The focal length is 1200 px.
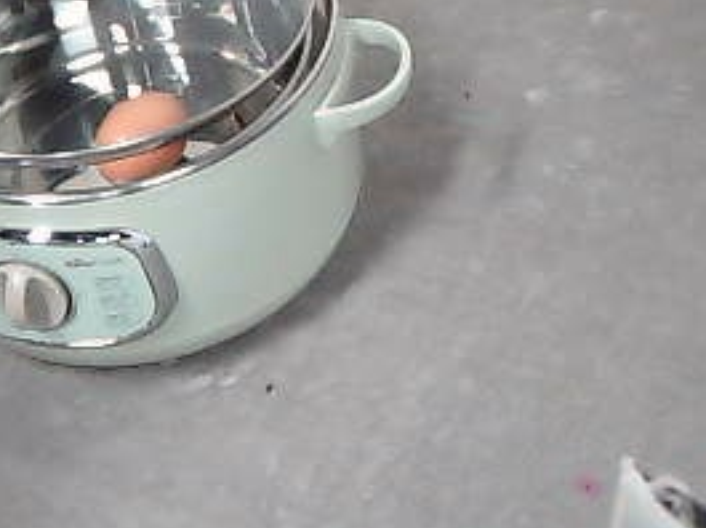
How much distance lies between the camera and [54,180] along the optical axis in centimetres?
51.1

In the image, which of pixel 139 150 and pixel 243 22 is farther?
pixel 243 22

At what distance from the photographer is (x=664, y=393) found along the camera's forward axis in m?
0.57

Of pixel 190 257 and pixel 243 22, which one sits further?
pixel 243 22

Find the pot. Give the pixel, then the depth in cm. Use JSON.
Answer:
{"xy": [246, 246], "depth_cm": 54.0}

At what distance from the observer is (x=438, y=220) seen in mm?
651

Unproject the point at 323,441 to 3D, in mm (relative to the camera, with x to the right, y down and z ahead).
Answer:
(-14, 83, 564)

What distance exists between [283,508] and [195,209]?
14.2cm

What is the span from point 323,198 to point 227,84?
109 mm

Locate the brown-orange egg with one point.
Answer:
(142, 124)

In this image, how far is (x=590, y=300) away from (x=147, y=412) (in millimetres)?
226

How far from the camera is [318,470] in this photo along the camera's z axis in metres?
0.55

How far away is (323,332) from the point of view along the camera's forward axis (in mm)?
607

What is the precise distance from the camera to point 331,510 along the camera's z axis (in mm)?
539

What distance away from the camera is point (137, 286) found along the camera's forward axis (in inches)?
20.50

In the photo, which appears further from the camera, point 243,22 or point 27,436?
point 243,22

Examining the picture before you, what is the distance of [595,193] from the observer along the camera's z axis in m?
0.66

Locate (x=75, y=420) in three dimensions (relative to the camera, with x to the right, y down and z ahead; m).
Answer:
(-0.136, 0.077, 0.582)

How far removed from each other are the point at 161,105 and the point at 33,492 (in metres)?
0.20
